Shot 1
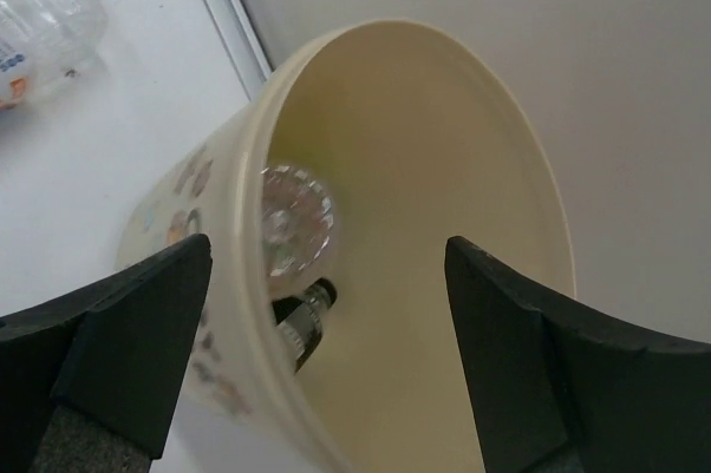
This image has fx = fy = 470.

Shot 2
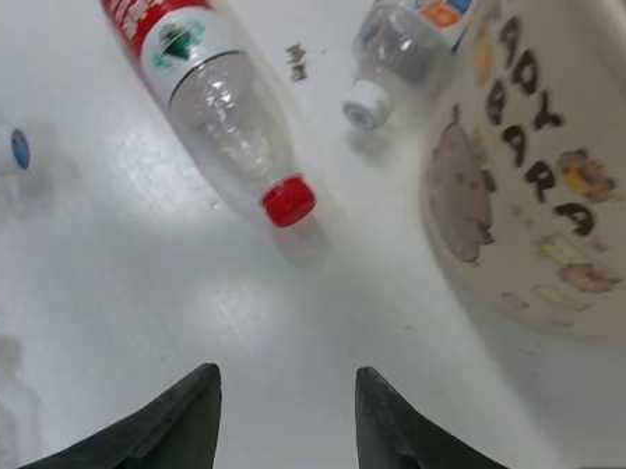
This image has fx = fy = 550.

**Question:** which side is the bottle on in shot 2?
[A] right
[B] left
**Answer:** B

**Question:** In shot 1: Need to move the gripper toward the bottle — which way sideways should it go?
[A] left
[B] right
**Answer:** A

